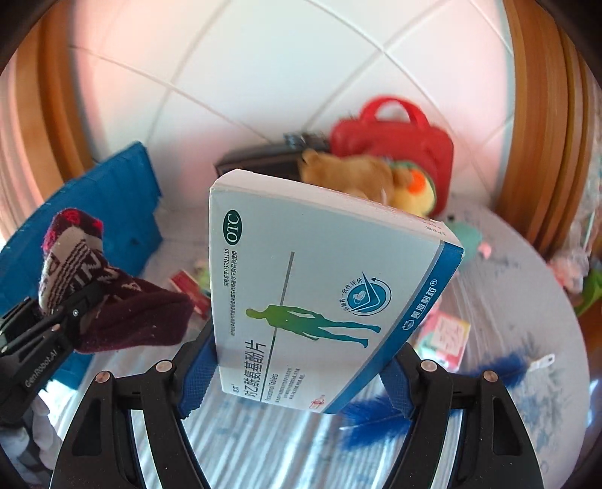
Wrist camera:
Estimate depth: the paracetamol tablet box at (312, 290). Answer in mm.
Around 71 mm.
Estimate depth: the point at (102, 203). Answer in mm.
Around 326 mm.
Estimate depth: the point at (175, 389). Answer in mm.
Around 64 mm.
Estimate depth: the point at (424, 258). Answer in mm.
Around 61 mm.
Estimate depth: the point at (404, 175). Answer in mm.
Around 335 mm.
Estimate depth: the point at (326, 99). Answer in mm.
Around 521 mm.
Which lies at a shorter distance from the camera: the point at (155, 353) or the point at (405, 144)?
The point at (155, 353) is nearer.
